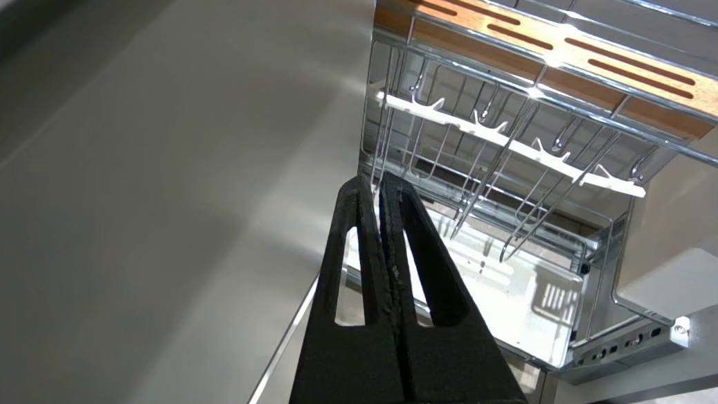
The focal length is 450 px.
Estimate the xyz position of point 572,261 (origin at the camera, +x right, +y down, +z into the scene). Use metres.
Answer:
(0.358, 0.101, 0.774)

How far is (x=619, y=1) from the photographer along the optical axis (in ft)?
1.749

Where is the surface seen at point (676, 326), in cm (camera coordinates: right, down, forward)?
(34.3, 13.6, 50.1)

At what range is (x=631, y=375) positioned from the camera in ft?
1.888

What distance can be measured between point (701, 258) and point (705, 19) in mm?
307

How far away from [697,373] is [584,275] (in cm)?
30.0

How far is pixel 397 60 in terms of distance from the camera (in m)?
0.478

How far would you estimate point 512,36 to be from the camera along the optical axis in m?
0.414

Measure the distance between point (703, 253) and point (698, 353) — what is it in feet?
0.561

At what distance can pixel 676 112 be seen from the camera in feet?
1.274

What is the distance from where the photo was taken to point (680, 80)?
400 millimetres

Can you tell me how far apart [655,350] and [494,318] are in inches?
9.38

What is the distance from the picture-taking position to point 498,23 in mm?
422

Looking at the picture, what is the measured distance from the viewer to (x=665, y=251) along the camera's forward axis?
41.5 centimetres
